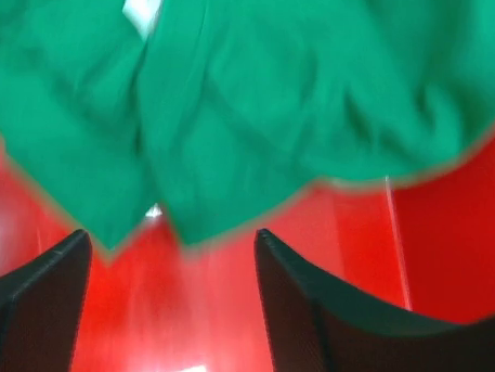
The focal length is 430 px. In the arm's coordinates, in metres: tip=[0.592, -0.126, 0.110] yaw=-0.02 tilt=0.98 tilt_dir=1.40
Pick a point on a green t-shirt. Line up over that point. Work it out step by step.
Green t-shirt: pixel (351, 51)
Where the gripper would land: (140, 234)
Offset right in the picture ≈ 0.107 m
Offset up in the picture ≈ 0.095 m
Picture right, in the arm's axes = (cos(yaw), sin(yaw)) = (cos(-0.02), sin(-0.02)) = (1.000, -0.020)
Picture up, in the arm's axes = (-sin(yaw), cos(yaw)) = (0.020, 1.000)
Move = offset right · picture right + offset up · picture up = 0.107 · (1.000, -0.020) + 0.095 · (0.020, 1.000) = (0.109, 0.093) m
Goal = tip + move = (0.592, -0.126) + (0.109, 0.093) = (0.701, -0.033) m
Distance to move = √(0.109² + 0.093²) = 0.143 m
Lined up already (within 0.02 m)? 0.143 ≥ 0.02, so no
